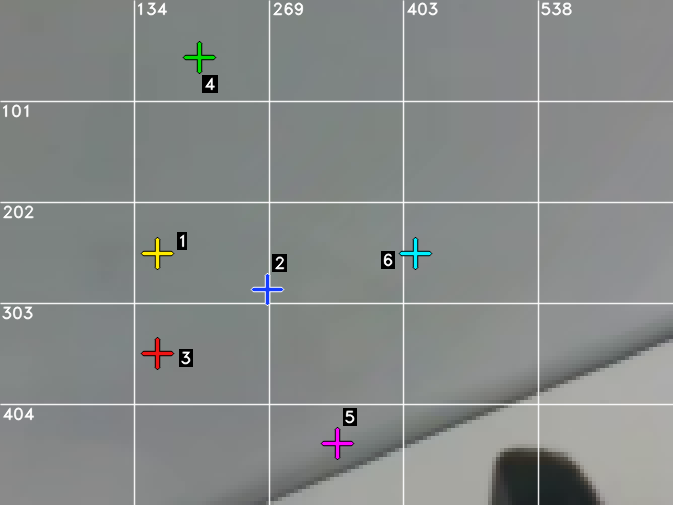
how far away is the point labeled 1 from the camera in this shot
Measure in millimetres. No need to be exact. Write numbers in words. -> Four hundred eighty-three millimetres.
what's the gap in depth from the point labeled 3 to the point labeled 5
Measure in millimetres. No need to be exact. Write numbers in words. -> One hundred fifty-five millimetres.
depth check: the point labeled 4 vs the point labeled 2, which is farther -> The point labeled 2.
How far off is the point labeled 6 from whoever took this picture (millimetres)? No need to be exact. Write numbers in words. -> Five hundred eighty-nine millimetres.
